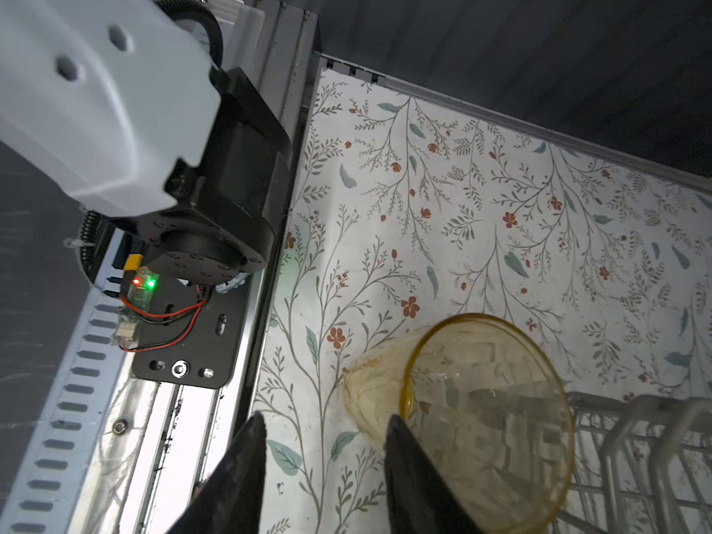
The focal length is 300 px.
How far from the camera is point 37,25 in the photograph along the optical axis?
0.07m

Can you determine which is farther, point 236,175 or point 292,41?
point 292,41

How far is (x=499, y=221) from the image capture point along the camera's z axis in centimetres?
35.4

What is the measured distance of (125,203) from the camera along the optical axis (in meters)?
0.10

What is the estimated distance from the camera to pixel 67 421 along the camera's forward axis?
189mm

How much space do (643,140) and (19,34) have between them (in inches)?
27.82

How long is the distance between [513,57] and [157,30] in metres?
0.44

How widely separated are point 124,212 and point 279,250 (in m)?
0.16

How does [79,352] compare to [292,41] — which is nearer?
[79,352]

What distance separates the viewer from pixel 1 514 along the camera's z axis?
16.8 cm

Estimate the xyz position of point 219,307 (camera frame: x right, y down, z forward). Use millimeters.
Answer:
(-112, 31, 234)

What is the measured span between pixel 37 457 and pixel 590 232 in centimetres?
55.7

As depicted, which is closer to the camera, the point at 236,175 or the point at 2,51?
the point at 2,51

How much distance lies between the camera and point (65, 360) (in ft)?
0.65

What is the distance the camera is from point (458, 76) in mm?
425

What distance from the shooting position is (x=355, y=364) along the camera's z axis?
0.803 feet

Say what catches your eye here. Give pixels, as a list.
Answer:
- clear yellow cup [494,406]

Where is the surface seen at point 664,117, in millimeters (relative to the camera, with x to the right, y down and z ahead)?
(437, -201, 472)
